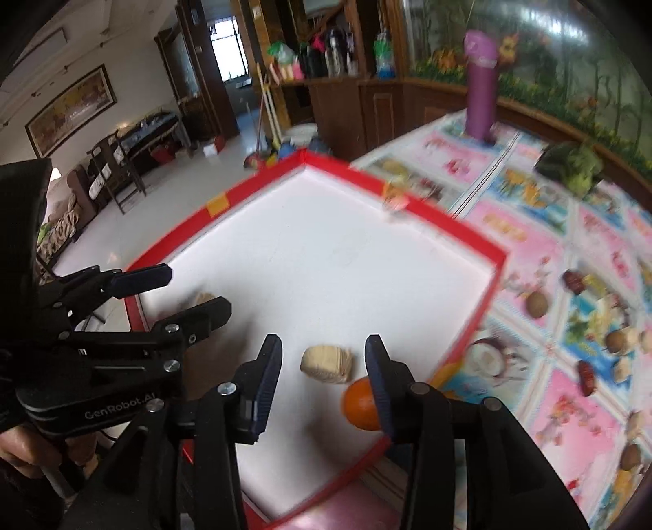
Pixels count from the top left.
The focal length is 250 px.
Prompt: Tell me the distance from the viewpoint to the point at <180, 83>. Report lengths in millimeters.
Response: 2814 mm

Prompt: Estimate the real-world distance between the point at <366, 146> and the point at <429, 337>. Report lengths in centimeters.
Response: 149.1 cm

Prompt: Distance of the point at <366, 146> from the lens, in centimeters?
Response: 138.2 cm

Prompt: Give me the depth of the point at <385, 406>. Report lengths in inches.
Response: 3.0 in

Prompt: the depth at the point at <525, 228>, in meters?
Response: 0.211 m

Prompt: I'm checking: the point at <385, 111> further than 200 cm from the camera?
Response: No

